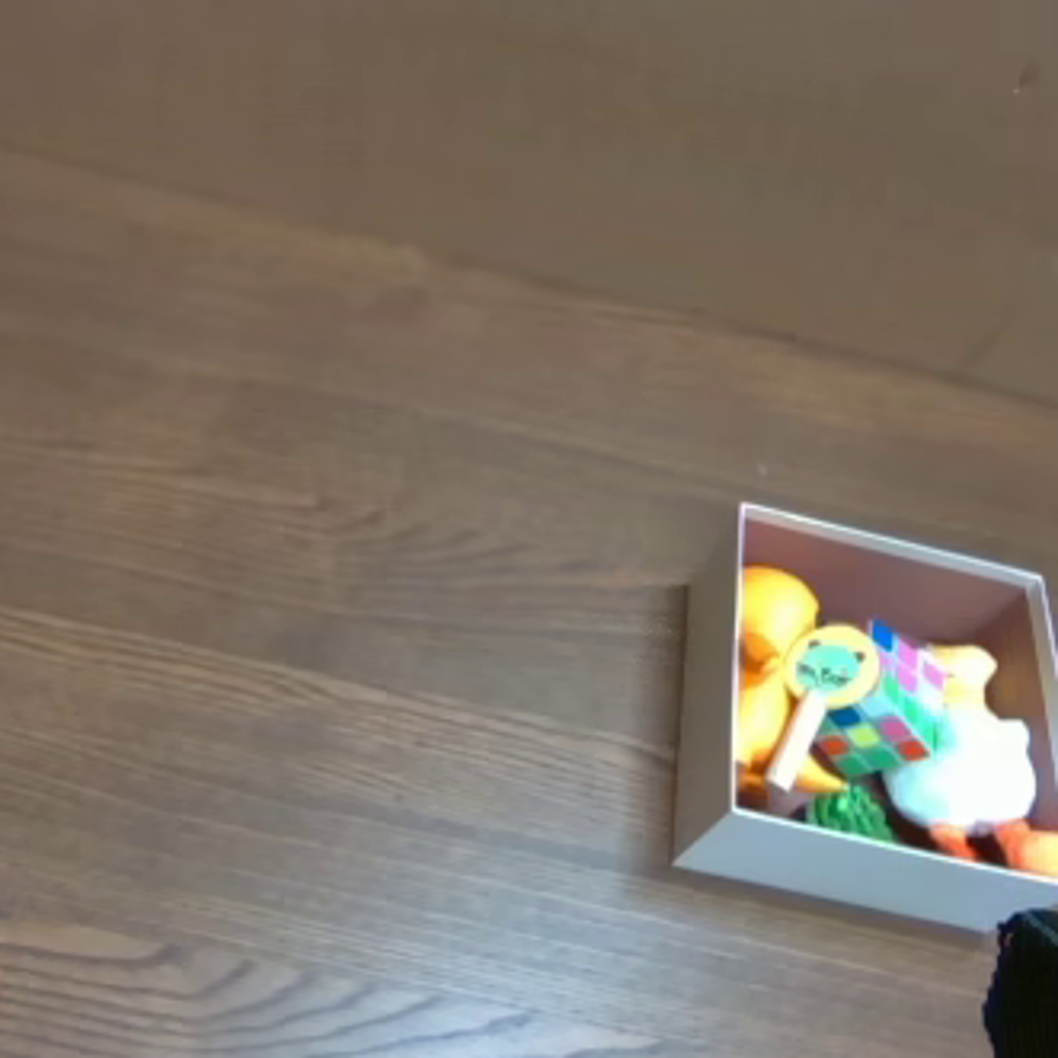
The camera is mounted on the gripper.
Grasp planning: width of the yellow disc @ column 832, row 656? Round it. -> 5 centimeters
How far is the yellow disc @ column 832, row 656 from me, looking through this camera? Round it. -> 57 centimeters
